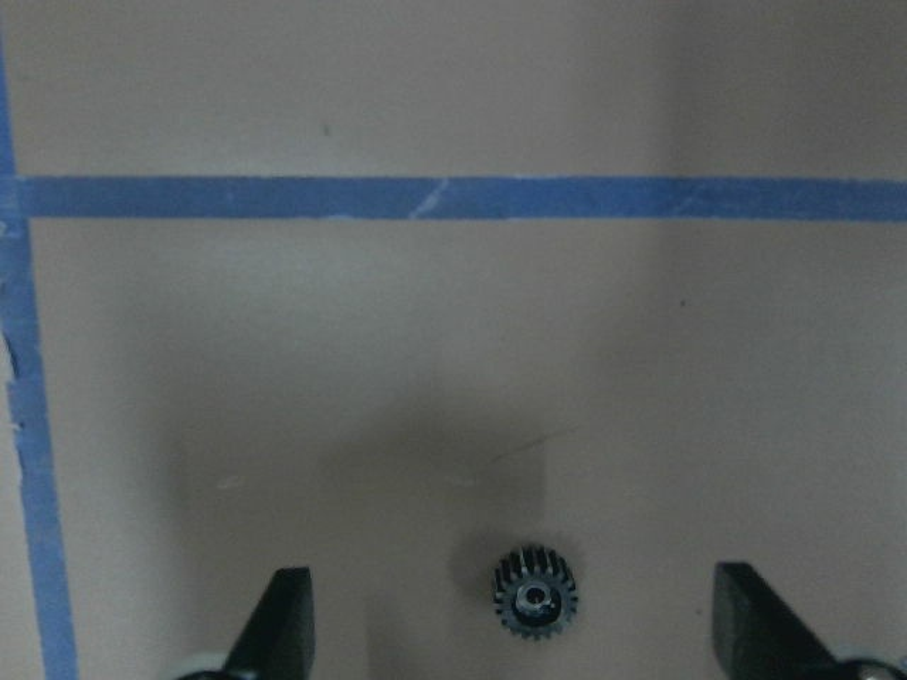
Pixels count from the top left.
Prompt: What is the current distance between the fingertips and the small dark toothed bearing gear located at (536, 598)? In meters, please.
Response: Approx. 0.020 m

